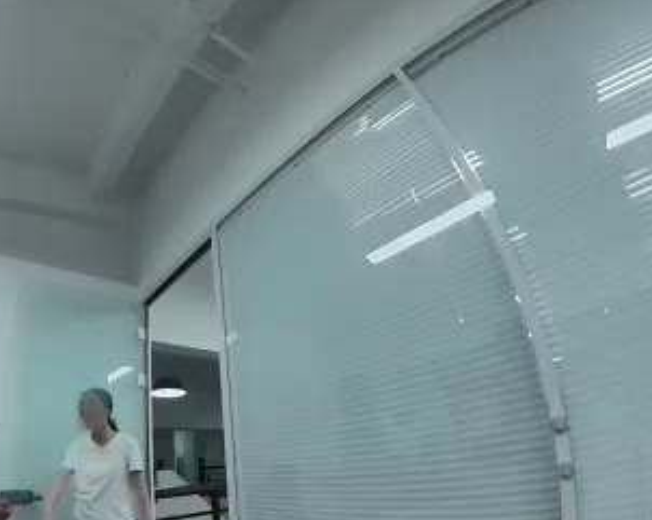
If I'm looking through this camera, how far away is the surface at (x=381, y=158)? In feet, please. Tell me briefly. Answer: Somewhere near 4.1 ft.
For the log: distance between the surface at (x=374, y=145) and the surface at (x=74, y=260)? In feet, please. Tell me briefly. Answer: Just about 7.1 ft.
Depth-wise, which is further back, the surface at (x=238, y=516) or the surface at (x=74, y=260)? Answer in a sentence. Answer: That would be the surface at (x=74, y=260).
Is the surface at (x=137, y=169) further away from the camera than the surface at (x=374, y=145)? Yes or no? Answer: Yes
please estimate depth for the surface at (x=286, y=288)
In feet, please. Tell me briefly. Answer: Somewhere near 4.3 ft.
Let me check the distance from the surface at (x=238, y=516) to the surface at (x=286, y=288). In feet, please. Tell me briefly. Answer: Best guess: 3.2 ft.
